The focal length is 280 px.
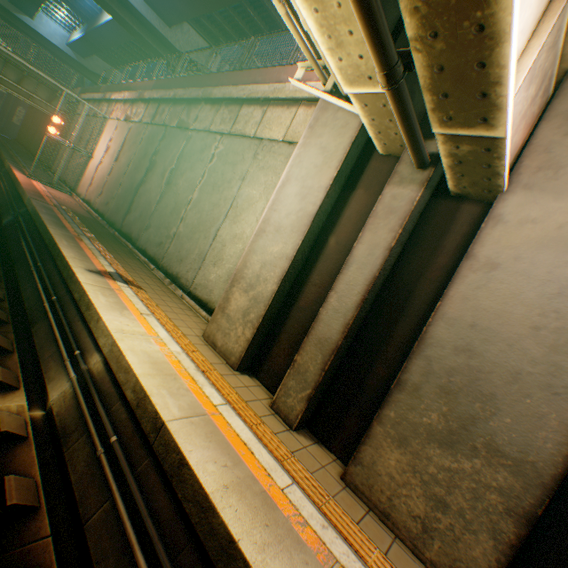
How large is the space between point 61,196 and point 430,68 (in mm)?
17573

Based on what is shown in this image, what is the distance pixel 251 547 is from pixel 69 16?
49432 mm

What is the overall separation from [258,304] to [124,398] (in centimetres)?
249

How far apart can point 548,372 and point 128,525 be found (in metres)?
4.44

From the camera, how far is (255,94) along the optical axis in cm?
802

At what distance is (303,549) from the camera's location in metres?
2.55

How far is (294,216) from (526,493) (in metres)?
4.65

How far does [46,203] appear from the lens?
10977mm

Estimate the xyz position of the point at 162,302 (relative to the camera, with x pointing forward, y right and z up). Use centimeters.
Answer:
(683, -291, -44)

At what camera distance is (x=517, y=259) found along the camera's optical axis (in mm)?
3197

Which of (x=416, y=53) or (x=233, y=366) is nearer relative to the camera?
(x=416, y=53)

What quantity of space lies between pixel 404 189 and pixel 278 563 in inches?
176

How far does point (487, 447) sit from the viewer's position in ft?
9.75

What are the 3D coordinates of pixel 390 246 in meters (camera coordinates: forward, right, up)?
(4.07, 1.52, 0.54)

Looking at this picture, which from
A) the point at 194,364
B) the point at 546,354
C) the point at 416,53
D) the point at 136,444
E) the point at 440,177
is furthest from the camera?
the point at 194,364

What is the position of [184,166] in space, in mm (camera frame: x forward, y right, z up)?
(9867, -3469, 4086)

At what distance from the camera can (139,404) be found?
3566mm

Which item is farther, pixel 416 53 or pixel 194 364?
pixel 194 364

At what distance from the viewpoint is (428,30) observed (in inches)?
79.0

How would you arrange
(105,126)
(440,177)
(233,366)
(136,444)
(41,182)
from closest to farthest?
(136,444) < (440,177) < (233,366) < (41,182) < (105,126)

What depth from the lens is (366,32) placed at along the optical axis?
2.42m

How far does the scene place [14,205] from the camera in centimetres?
1151

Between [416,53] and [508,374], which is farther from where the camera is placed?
[508,374]
